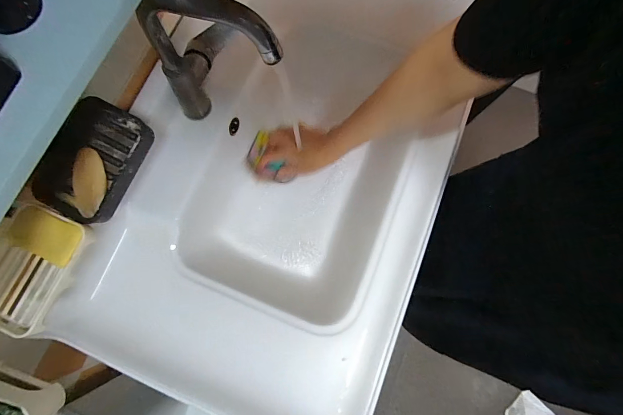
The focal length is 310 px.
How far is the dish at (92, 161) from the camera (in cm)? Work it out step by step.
Opposite edges: (119, 108), (60, 215)
True size ≈ 15.1 cm
Size in pixels = sqrt((119 - 60)^2 + (215 - 108)^2) = 122 px
Depth = focal length * true size / size in pixels = 310 * 15.1 / 122 = 38.4 cm
